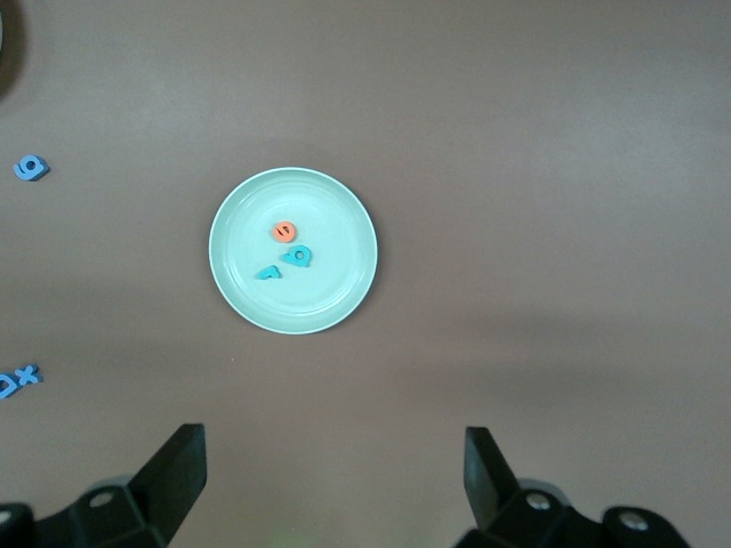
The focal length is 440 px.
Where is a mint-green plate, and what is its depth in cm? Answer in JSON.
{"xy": [315, 296], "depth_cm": 55.0}
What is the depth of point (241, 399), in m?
0.58
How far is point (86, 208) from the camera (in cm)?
53.8
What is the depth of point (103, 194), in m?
0.54
